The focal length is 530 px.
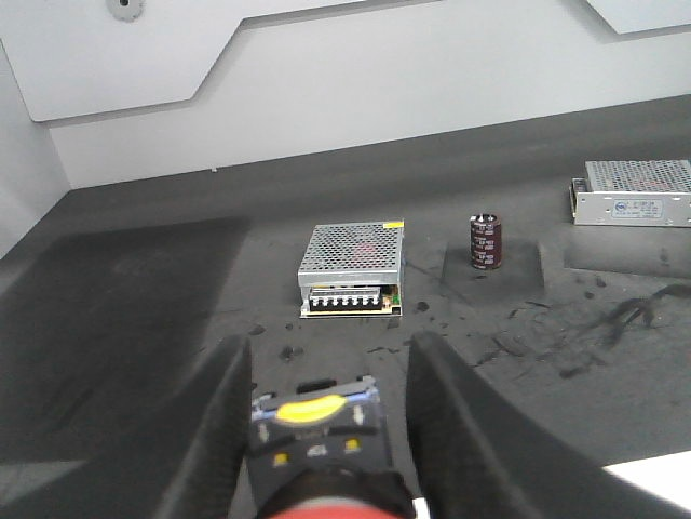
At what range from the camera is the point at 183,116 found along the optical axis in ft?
3.059

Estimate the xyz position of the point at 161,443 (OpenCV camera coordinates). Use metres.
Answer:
(-0.024, 0.029, 0.075)

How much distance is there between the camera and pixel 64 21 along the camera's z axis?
2.725 feet

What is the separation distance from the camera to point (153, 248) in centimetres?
69.9

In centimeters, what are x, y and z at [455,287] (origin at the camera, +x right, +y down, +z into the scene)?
(12.1, 5.0, 52.3)

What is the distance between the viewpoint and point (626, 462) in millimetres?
327

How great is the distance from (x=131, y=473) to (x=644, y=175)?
66.4 cm

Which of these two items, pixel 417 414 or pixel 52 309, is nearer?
pixel 417 414

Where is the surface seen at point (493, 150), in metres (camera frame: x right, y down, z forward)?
(0.261, -0.138, 0.862)

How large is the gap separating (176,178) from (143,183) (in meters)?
0.059

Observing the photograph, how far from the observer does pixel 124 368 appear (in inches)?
18.88

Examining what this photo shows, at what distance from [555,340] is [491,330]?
5.0cm

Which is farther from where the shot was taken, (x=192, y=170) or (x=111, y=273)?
(x=192, y=170)

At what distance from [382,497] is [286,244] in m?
0.573

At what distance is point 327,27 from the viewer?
88.8 cm

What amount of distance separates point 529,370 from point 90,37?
79.9 cm

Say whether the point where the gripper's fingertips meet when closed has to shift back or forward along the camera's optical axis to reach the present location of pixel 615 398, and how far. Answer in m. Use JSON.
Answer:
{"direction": "forward", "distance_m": 0.252}

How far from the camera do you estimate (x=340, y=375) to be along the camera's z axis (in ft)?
1.409

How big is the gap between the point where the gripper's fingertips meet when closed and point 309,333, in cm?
37.1

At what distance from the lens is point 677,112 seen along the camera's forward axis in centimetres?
90.9

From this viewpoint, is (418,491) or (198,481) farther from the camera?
(418,491)

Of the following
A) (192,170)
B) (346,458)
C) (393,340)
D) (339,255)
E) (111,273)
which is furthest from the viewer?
(192,170)

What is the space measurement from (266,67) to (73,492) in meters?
0.906

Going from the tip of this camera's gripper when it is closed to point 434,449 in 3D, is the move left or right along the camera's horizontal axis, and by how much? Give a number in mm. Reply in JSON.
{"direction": "right", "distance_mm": 18}

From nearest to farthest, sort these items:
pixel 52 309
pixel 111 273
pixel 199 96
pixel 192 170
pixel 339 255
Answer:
pixel 339 255
pixel 52 309
pixel 111 273
pixel 199 96
pixel 192 170

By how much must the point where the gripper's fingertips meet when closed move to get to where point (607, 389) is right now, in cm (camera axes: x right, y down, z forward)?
(19.4, 7.8, 26.0)

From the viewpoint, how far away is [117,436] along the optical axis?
0.406m
